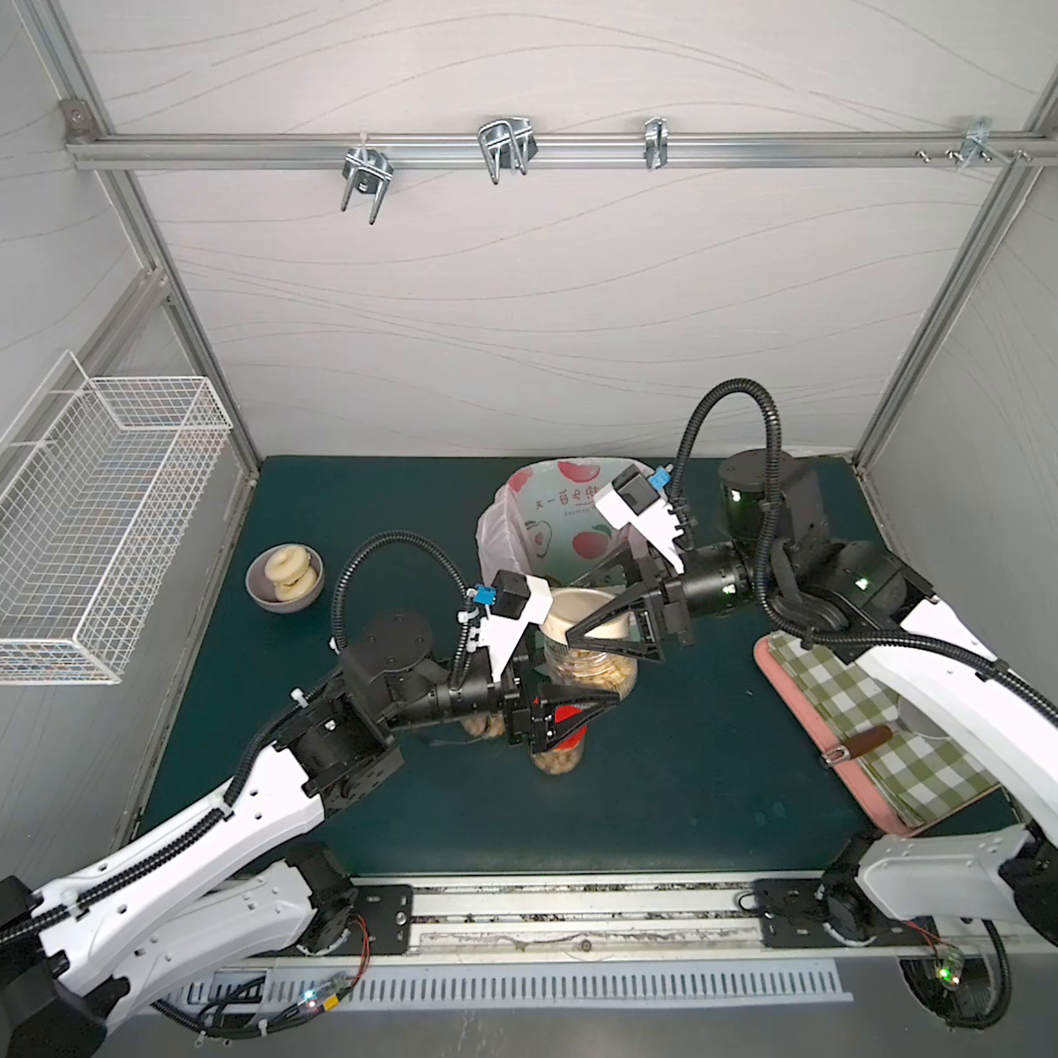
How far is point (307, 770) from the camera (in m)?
0.50
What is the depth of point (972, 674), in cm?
44.2
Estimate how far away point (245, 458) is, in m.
1.22
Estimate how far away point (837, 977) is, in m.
0.72
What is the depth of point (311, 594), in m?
0.98
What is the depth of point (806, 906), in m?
0.76
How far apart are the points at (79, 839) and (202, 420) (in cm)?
53.2
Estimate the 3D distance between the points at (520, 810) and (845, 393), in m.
0.90
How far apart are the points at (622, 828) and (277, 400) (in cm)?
90.2
